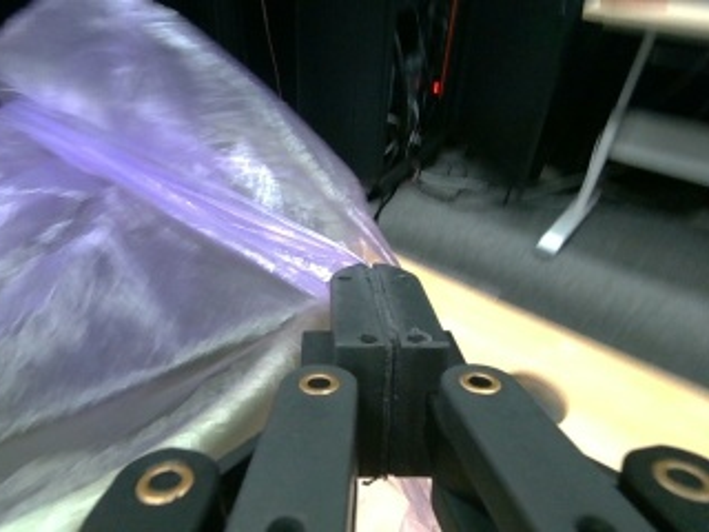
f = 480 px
more distant of the surface at (515, 420) / the surface at (523, 291): surface at (523, 291)
closer: the surface at (652, 213) or the surface at (304, 377): surface at (304, 377)
the surface at (468, 508) camera depth (centimeters): 6.8
camera-to-surface at (437, 404) distance (centimeters): 7.4
3D distance between the surface at (523, 291) and the surface at (304, 377) (centimeters): 148.9
camera range to the surface at (468, 76) (centimeters): 181.6
the surface at (468, 76) / the surface at (515, 420) distance (centimeters): 194.0
Euclidean distance the surface at (437, 404) to the surface at (468, 508) (centimeters): 1.5
